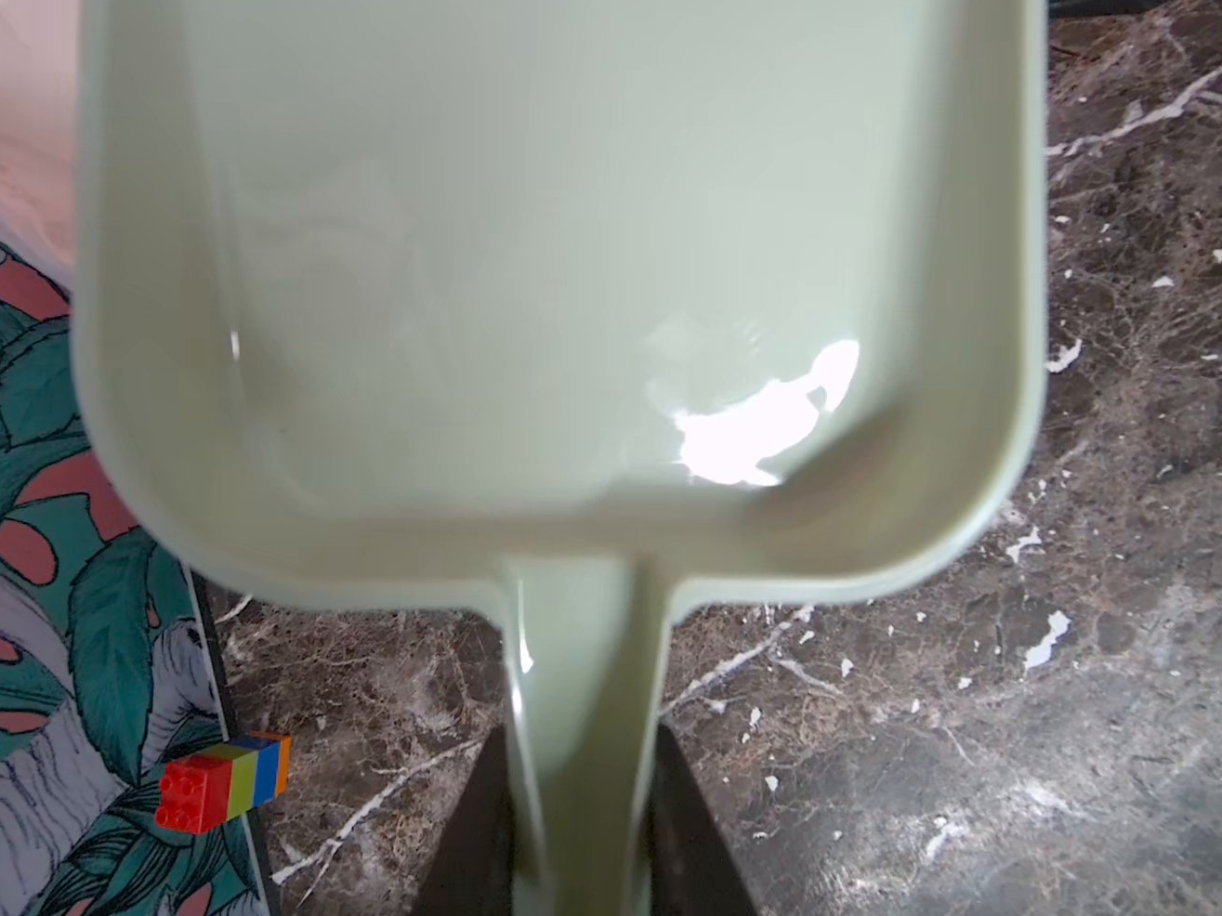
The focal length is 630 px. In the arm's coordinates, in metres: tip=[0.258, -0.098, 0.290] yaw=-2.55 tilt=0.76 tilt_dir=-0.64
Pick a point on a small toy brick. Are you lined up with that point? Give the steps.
Small toy brick: pixel (216, 780)
Spot straight below the gripper: (573, 764)
Offset right in the picture: about -0.291 m
Offset up in the picture: about -0.084 m
Picture right, in the arm's axes = (cos(yaw), sin(yaw)) = (cos(-2.55), sin(-2.55)) = (-0.830, -0.558)
Picture up, in the arm's axes = (-sin(yaw), cos(yaw)) = (0.558, -0.830)
Move = offset right * picture right + offset up * picture up = -0.291 * (-0.830, -0.558) + (-0.084) * (0.558, -0.830) = (0.195, 0.232) m
New position = tip + move = (0.258, -0.098) + (0.195, 0.232) = (0.453, 0.134) m
Distance to move = sqrt(0.195^2 + 0.232^2) = 0.303 m
Lined up (within 0.02 m)? 0.303 >= 0.02, so no
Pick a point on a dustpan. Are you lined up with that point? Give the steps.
Dustpan: pixel (553, 200)
Spot straight below the gripper: (573, 764)
Offset right in the picture: about 0.005 m (measured parallel to the ground, though from here the point appears left of the landing spot)
Offset up in the picture: about 0.074 m
Picture right, in the arm's axes = (cos(yaw), sin(yaw)) = (cos(-2.55), sin(-2.55)) = (-0.830, -0.558)
Picture up, in the arm's axes = (-sin(yaw), cos(yaw)) = (0.558, -0.830)
Move = offset right * picture right + offset up * picture up = 0.005 * (-0.830, -0.558) + 0.074 * (0.558, -0.830) = (0.037, -0.064) m
New position = tip + move = (0.258, -0.098) + (0.037, -0.064) = (0.295, -0.162) m
Distance to move = sqrt(0.037^2 + (-0.064)^2) = 0.074 m
Lined up (within 0.02 m)? 0.074 >= 0.02, so no
